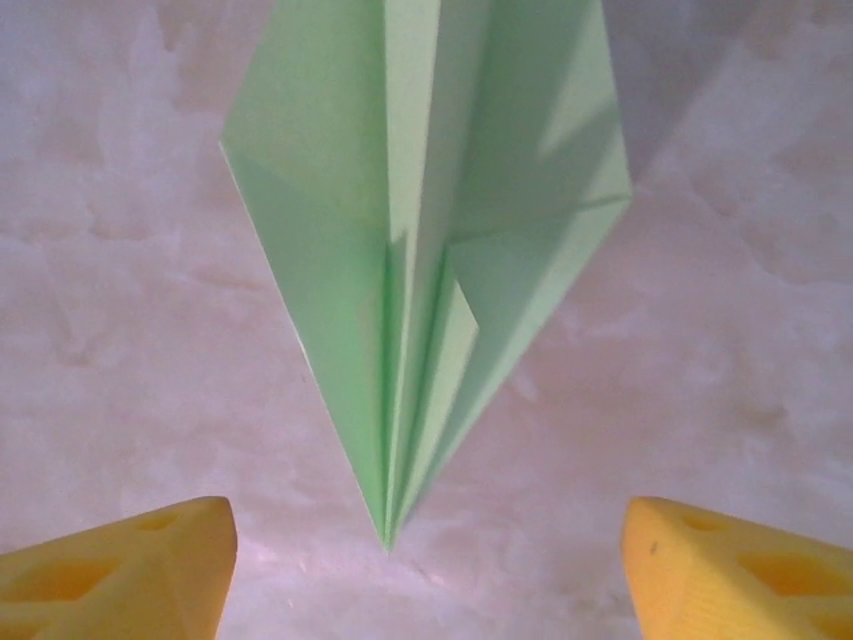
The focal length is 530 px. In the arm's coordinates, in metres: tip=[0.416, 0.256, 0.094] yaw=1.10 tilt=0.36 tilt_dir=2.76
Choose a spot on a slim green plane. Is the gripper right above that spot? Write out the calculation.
Slim green plane: pixel (427, 255)
Going straight down, the gripper lands at: (436, 415)
Error right in the image ≈ -0.003 m
Error up in the image ≈ 0.050 m
Image right, in the arm's axes = (cos(yaw), sin(yaw)) = (cos(1.10), sin(1.10)) = (0.454, 0.891)
Image up, in the arm's axes = (-sin(yaw), cos(yaw)) = (-0.891, 0.454)
Move = error right * image right + error up * image up = -0.003 * (0.454, 0.891) + 0.050 * (-0.891, 0.454) = (-0.046, 0.020) m
Target = tip + move = (0.416, 0.256) + (-0.046, 0.020) = (0.370, 0.276) m
Length of the move = sqrt((-0.046)^2 + 0.020^2) = 0.050 m
Lined up (within 0.02 m)? 0.050 >= 0.02, so no
